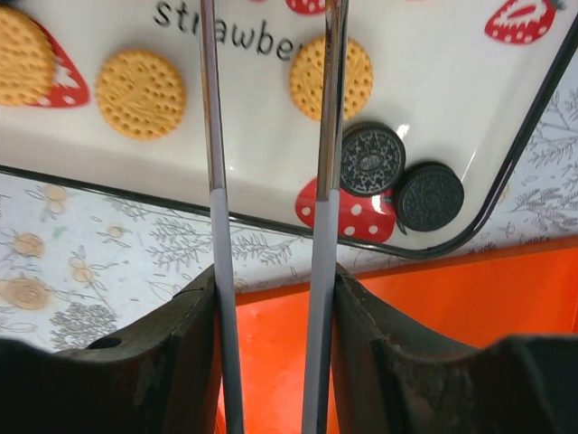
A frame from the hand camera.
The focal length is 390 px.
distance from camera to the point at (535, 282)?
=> ~31.6 cm.
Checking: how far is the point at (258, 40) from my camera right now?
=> ~22.0 cm.
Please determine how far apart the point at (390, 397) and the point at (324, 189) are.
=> ~7.3 cm.
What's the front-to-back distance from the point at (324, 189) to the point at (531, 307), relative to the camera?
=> ~20.5 cm.
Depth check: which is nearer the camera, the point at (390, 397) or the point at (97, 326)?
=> The point at (390, 397).
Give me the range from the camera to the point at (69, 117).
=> ~22.3 cm.
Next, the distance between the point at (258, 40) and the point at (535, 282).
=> ~28.0 cm.
